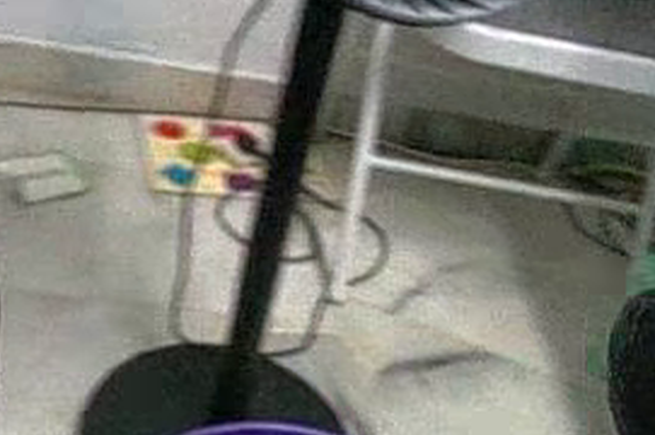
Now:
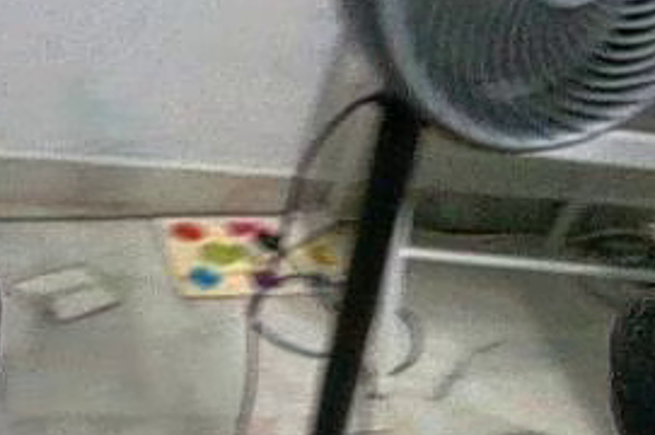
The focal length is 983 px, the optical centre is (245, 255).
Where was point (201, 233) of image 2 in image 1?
[183, 132]
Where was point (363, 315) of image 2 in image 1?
[281, 197]
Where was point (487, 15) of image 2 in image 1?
out of view
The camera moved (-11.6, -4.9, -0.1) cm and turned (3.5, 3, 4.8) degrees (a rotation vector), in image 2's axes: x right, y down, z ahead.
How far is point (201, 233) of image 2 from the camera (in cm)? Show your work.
Match in image 1: (183, 132)
Lens distortion: small
With the camera's turn undone = (183, 132) rotated by (-3.5, -3, -4.8) degrees = (124, 200)
Shift in x = 124 - 201 = -77 px
Pixels from centre = 124 - 245 = -121 px
Depth = (focal length * move right - pixels from centre * move ahead) / shift = (983 * (-11.6) - (-121) * (-0.1)) / (-77) = (-11402.8 - 12.1) / (-77) = -11414.9 / (-77) = 148.2 cm
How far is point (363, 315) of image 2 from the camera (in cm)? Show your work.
Match in image 1: (281, 197)
Lens distortion: small
With the camera's turn undone = (281, 197) rotated by (-3.5, -3, -4.8) degrees = (227, 256)
Shift in x = 227 - 363 = -136 px
Pixels from centre = 227 - 245 = -18 px
Depth = (focal length * move right - pixels from centre * move ahead) / shift = (983 * (-11.6) - (-18) * (-0.1)) / (-136) = (-11402.8 - 1.8) / (-136) = -11404.6 / (-136) = 83.9 cm
